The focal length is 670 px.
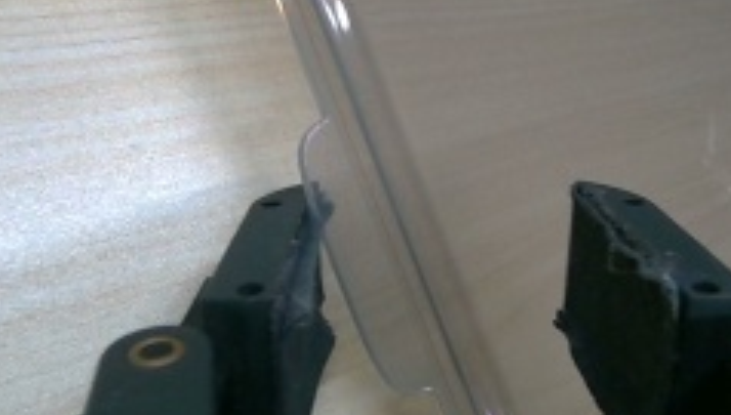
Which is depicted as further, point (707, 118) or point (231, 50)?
point (707, 118)

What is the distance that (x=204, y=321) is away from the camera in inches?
2.69

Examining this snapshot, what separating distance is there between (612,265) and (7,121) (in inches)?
3.46

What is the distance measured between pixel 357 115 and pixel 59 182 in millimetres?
49

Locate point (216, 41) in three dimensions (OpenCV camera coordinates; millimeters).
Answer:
(-27, -30, 122)

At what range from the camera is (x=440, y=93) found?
14.3cm

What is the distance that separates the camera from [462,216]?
132 mm

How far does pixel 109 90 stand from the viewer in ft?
0.36

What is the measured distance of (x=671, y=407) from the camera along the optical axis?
0.07 meters

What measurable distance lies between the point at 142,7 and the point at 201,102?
0.02m

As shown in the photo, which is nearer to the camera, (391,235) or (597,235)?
(597,235)

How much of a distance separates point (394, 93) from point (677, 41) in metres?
0.12

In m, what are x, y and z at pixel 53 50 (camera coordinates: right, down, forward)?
(-0.050, -0.025, 0.107)

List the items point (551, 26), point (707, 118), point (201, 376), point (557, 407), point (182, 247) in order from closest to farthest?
point (201, 376) < point (182, 247) < point (557, 407) < point (551, 26) < point (707, 118)

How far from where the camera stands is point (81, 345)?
0.310ft

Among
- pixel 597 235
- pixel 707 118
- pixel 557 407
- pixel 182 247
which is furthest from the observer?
pixel 707 118

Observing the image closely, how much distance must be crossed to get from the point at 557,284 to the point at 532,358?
17mm

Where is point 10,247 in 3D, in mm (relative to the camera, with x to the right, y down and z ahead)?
(-49, 6, 95)

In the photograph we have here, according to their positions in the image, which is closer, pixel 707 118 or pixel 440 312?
pixel 440 312

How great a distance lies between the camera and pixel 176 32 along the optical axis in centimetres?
11.9

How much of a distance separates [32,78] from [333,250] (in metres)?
0.05

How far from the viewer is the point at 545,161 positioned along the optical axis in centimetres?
15.0

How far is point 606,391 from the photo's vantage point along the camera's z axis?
3.37 inches
